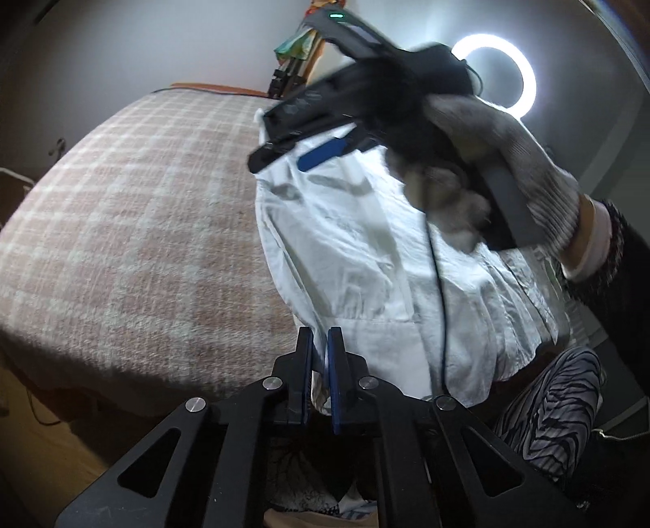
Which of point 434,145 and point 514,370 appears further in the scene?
point 514,370

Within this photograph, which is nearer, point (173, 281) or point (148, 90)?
point (173, 281)

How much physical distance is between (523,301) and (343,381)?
0.443 m

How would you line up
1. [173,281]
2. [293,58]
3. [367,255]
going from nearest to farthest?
1. [173,281]
2. [367,255]
3. [293,58]

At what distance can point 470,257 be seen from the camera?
315mm

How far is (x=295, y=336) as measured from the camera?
147mm

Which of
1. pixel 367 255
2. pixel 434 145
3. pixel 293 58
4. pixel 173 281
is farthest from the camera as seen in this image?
pixel 293 58

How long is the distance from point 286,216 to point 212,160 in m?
0.114

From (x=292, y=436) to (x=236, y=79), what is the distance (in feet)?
2.231

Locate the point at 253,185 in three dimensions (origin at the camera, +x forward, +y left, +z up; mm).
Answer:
(225, 64, 81)

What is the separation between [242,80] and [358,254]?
567mm

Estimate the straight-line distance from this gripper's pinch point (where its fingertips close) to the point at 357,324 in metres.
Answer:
0.045

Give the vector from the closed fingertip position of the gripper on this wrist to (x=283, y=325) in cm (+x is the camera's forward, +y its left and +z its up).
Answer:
(1.8, 2.2, 0.2)

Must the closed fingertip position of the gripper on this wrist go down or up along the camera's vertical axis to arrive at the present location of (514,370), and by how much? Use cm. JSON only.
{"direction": "down", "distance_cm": 9.1}

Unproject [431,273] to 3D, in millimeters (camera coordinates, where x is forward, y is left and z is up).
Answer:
(237, -110, -4)

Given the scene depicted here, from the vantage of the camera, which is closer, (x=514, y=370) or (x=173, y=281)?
(x=173, y=281)

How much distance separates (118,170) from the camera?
17.3 centimetres

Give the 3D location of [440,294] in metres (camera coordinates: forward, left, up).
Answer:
(0.220, -0.112, -0.023)

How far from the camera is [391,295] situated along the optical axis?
0.636 feet

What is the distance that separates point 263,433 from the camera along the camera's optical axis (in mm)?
57

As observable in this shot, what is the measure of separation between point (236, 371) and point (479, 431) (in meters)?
0.114

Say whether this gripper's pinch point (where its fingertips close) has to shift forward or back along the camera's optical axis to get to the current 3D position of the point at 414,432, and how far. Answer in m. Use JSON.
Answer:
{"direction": "back", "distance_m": 0.078}

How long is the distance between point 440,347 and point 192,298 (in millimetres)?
189

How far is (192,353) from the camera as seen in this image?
117 mm

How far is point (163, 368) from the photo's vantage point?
106 mm

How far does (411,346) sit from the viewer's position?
173 millimetres

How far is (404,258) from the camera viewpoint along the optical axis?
0.237m
